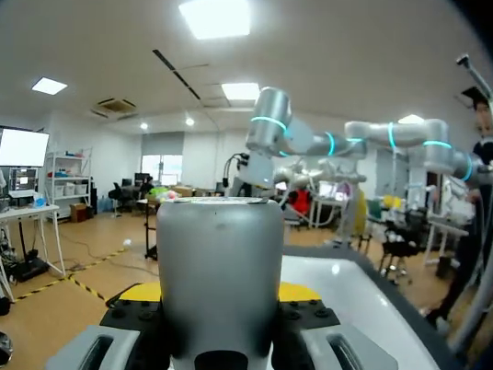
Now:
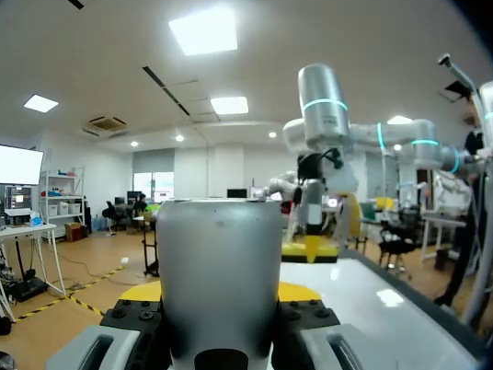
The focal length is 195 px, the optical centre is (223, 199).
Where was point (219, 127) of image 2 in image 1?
[229, 112]
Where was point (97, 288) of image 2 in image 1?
[97, 270]
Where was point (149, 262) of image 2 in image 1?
[150, 246]
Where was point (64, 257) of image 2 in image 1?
[68, 237]
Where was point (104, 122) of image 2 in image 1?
[113, 104]
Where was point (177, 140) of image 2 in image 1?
[187, 123]
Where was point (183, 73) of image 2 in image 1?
[193, 57]
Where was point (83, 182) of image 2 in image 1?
[90, 163]
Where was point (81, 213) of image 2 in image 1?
[87, 194]
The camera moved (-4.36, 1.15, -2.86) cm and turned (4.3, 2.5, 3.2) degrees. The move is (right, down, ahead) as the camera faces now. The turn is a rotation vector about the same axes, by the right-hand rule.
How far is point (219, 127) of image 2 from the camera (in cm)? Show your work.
In image 1: (229, 112)
Lens distortion: too large to triangulate
Estimated depth ≈ 408.4 cm
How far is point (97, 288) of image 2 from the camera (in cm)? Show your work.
In image 1: (97, 270)
Lens distortion: too large to triangulate
Estimated depth ≈ 163.9 cm
